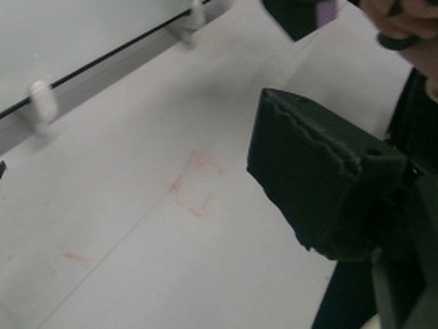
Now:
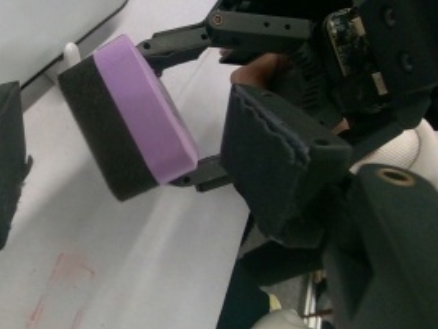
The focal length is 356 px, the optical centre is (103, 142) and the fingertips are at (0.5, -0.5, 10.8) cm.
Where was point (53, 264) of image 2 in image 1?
[187, 156]
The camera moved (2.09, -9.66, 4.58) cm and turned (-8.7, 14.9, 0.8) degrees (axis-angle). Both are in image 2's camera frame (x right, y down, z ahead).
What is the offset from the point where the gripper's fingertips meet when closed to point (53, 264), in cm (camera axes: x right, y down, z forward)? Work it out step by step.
Same point in image 1: (187, 156)
Lens distortion: small
Corrected for the turn = (187, 156) rotated by (8.7, -14.9, -0.8) degrees = (93, 101)
Shift in y = 101 - 264 = -163 px
Pixels from centre = 101 - 142 = -41 px
Depth = (focal length × move down - pixels from centre × move ahead) / shift = (356 × (-9.66) - (-41) × 4.58) / (-163) = (-3438.96 - (-187.78)) / (-163) = -3251.18 / (-163) = 19.9 cm
Right of the camera = (x - centre x) × depth / focal length = (53 - 103) × 19.9 / 356 = -2.8 cm
Down from the camera = (y - centre y) × depth / focal length = (264 - 142) × 19.9 / 356 = 6.8 cm
Offset = (right, down, depth) - fingertips = (-2.8, 6.8, 19.9) - (0.5, -0.5, 10.8) = (-3.3, 7.3, 9.1) cm
Between the fingers? no
